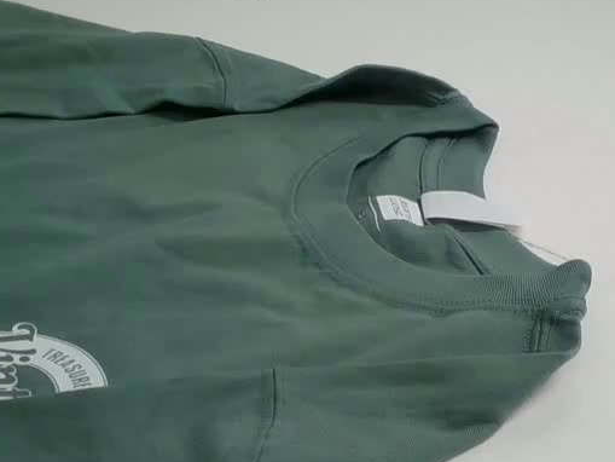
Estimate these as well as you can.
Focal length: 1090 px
How much distance lies between the spot at pixel (360, 64) and the spot at pixel (428, 304), point to point in cm?
=> ~20.5 cm
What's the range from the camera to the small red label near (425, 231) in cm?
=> I don't see the small red label anywhere in the frame.
Give a pixel on a white neck label, and its distance along the optical axis in cm.
=> (469, 209), 49.6 cm
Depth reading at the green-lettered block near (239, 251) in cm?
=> This image doesn't seem to have a green-lettered block in it.
